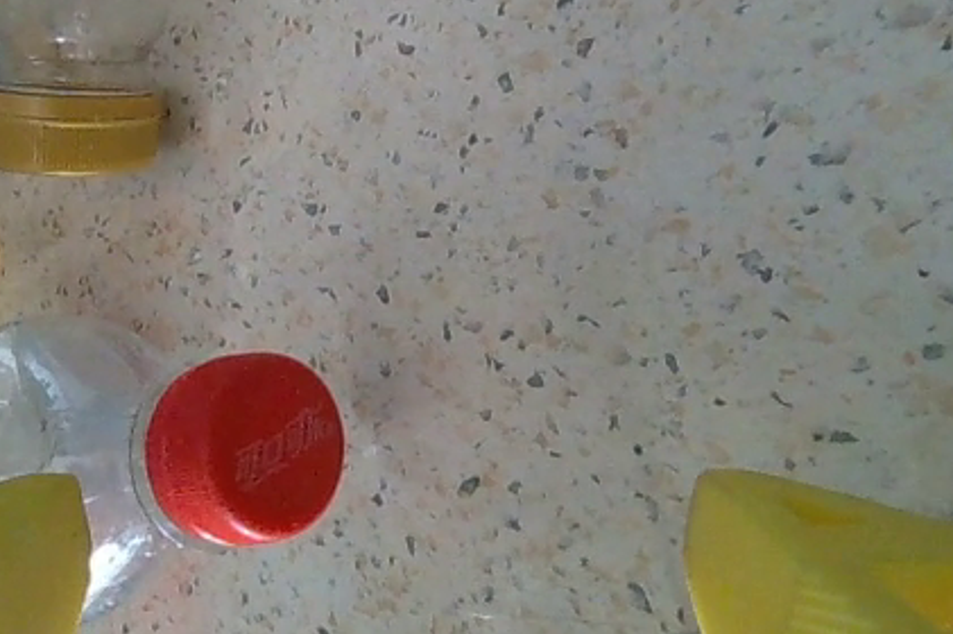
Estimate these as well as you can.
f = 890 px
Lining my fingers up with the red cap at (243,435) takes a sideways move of 21 mm to the left.
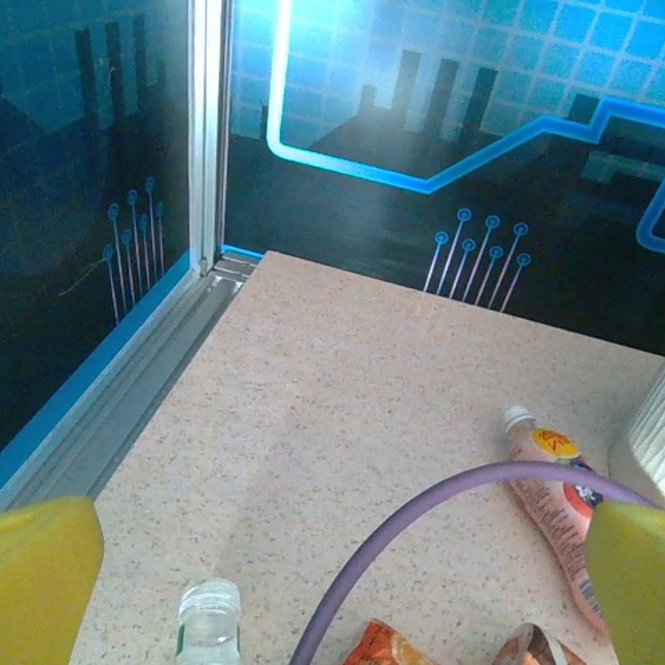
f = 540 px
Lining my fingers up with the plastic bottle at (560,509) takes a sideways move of 185 mm to the right.
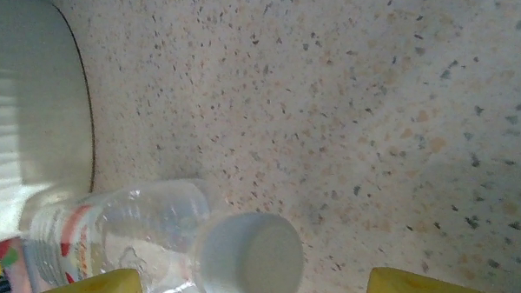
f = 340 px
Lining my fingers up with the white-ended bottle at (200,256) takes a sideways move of 17 mm to the left.
